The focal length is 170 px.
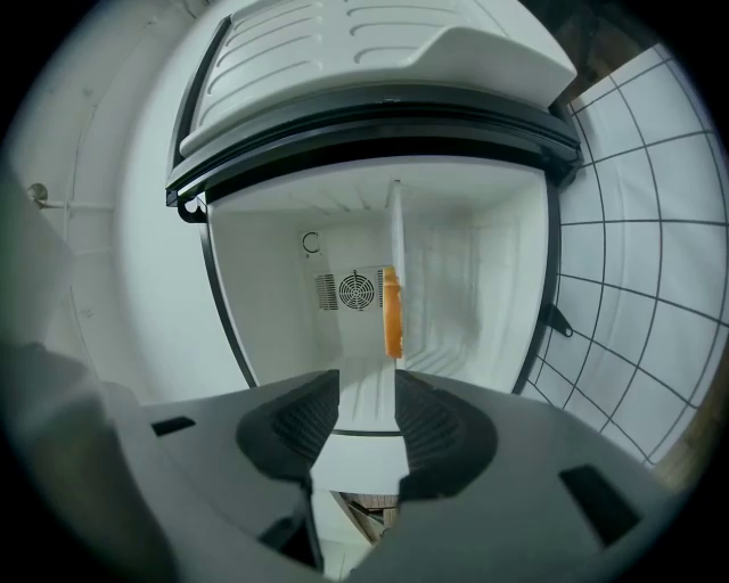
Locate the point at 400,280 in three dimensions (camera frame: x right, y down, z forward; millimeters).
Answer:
(43, -10, 204)

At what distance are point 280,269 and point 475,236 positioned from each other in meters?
0.381

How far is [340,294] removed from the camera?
391mm

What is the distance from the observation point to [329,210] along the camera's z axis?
11.07 inches

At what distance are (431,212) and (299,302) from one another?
33.8 centimetres

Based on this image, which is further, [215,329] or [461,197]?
[215,329]

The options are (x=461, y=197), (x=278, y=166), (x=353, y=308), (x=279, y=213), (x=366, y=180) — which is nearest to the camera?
(x=278, y=166)

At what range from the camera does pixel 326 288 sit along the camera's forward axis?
0.392m

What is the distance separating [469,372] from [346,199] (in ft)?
1.304

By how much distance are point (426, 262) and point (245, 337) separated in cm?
36.2

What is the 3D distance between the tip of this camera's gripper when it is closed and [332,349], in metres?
0.354

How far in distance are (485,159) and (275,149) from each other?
0.188m

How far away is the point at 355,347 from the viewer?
1.396 feet

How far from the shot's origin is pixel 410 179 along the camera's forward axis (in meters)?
0.168

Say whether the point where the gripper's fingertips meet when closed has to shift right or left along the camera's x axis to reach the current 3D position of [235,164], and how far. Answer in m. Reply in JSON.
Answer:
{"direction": "left", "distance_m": 0.106}

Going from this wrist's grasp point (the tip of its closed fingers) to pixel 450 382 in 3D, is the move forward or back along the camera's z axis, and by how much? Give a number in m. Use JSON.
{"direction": "back", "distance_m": 0.023}

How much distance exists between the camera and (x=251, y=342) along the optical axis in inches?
9.05

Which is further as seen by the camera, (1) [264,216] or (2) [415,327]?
(2) [415,327]

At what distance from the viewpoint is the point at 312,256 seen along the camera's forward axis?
376 millimetres

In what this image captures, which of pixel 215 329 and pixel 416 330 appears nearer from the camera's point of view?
pixel 416 330

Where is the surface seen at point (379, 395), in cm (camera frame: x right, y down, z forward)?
(2.9, 20.7, 30.1)

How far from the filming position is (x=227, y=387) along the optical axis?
53.1 cm

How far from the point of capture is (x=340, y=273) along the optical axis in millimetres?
380

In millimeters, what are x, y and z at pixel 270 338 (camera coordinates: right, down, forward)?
(-164, 87, 271)

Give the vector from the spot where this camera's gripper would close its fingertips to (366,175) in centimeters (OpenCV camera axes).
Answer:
(0.8, -16.8, 5.0)

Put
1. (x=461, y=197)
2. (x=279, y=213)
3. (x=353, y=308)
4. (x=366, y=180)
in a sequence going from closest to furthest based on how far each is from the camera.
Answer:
1. (x=366, y=180)
2. (x=461, y=197)
3. (x=279, y=213)
4. (x=353, y=308)

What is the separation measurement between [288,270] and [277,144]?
261 millimetres
